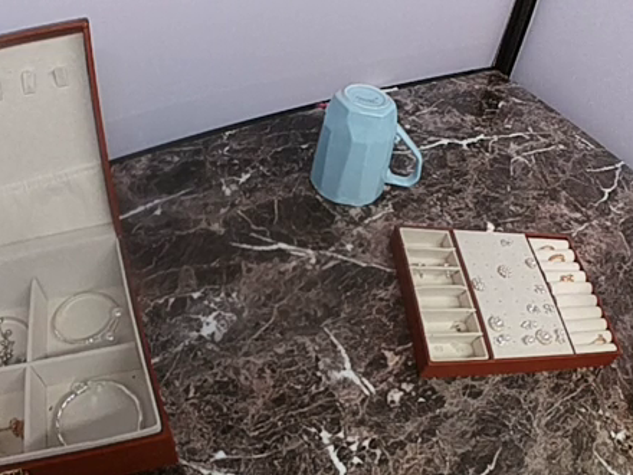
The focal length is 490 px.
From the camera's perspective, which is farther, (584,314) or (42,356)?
(584,314)

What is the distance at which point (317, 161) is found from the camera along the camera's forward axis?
1.720ft

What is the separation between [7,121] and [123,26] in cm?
19.6

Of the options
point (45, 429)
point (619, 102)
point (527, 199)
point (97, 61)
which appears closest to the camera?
point (45, 429)

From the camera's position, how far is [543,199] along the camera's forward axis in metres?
0.594

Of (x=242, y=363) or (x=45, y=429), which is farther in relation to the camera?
(x=242, y=363)

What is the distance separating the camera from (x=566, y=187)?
0.623m

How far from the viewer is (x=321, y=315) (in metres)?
0.422

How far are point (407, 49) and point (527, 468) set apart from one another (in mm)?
619

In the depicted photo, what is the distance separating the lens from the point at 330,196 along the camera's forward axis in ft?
1.722

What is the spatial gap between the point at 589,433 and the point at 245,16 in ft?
1.833

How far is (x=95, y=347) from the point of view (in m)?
0.355

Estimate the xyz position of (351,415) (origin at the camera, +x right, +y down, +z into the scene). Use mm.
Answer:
(28, 135, 361)

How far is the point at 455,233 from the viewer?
1.594 ft

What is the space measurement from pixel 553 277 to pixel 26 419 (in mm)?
482

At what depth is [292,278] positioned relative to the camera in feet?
1.464

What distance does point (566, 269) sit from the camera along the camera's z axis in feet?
1.563

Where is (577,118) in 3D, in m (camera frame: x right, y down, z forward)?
(0.501, -0.224, 0.837)

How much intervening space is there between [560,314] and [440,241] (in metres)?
0.140

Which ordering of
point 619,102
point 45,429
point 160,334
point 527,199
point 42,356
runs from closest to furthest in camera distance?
point 45,429, point 42,356, point 160,334, point 527,199, point 619,102

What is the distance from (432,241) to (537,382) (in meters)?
0.171

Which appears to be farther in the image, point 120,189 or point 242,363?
point 120,189

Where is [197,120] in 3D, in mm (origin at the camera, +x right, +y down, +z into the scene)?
(-145, -145, 587)
